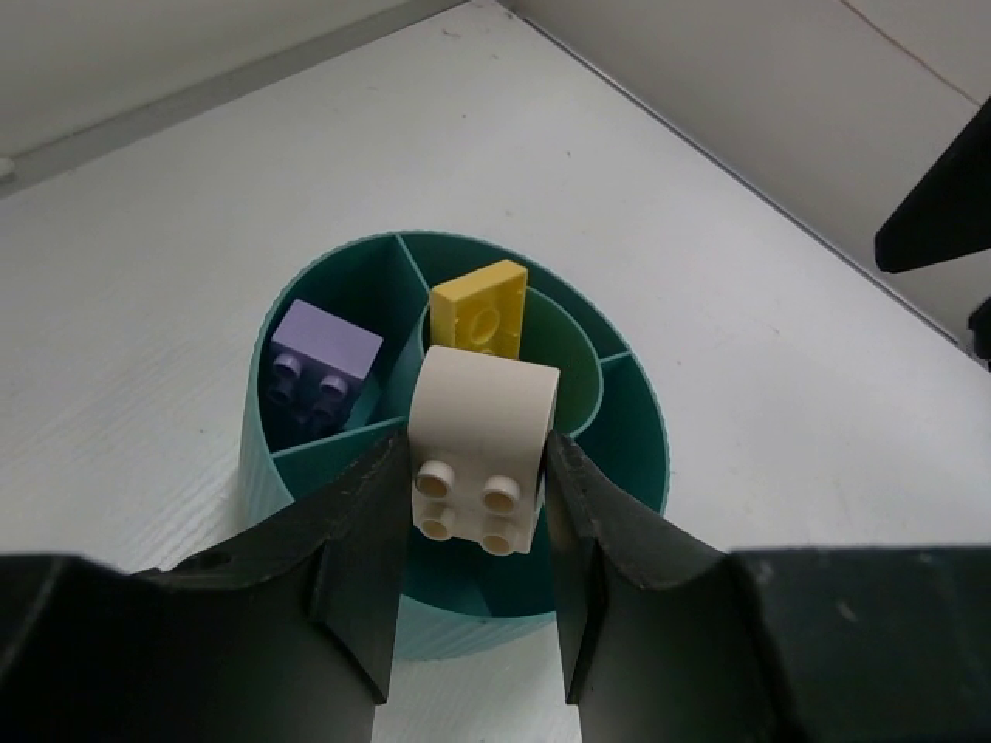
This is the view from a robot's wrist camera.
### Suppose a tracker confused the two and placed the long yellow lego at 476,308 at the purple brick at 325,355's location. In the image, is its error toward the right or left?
Left.

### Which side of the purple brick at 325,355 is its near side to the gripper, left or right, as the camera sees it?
Right.

